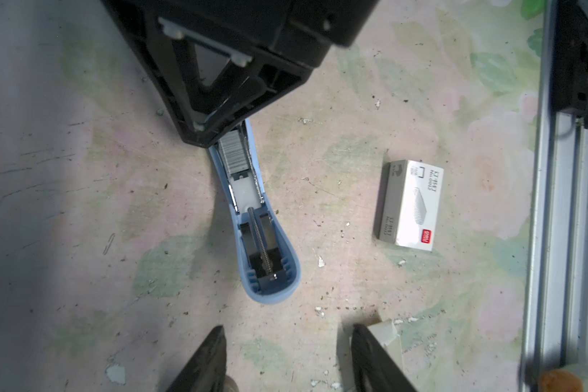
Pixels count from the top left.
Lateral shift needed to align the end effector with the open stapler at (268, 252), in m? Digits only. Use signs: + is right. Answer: -0.009
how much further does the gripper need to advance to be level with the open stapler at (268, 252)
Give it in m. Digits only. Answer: 0.044
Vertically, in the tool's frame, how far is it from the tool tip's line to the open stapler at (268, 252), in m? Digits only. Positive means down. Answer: -0.003
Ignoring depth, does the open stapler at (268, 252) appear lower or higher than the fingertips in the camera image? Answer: higher
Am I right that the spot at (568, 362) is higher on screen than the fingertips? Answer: no
